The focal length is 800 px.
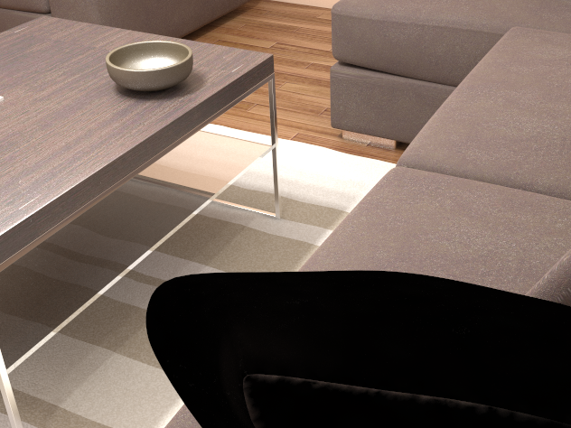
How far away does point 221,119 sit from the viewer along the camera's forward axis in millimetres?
3241

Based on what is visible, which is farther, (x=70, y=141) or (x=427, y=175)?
(x=70, y=141)

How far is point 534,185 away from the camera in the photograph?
1.63 meters

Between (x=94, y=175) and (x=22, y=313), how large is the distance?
349 millimetres

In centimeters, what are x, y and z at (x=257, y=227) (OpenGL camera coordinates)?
(-8, -4, -253)

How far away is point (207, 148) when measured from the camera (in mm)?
2436

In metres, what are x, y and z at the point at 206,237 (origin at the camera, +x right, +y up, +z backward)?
(-0.24, -0.07, -2.50)

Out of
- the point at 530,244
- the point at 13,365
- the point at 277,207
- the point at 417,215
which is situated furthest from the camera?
the point at 277,207

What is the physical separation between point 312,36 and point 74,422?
264cm

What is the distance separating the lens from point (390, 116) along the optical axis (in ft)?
9.39

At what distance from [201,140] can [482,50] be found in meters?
0.95

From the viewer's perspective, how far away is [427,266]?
4.48 ft

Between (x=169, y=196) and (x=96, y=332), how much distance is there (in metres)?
0.40

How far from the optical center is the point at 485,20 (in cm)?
253

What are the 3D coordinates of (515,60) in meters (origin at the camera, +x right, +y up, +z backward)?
(0.64, 0.43, -2.18)

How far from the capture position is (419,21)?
8.62ft

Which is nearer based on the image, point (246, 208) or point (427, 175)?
point (427, 175)

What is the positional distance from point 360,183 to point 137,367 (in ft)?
3.51

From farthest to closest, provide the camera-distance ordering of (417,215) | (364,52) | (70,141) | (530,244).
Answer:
1. (364,52)
2. (70,141)
3. (417,215)
4. (530,244)

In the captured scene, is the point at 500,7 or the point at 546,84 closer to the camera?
the point at 546,84

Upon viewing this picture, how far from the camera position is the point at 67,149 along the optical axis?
5.98ft

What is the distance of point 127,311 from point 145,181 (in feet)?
1.19

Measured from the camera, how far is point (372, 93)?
285 cm
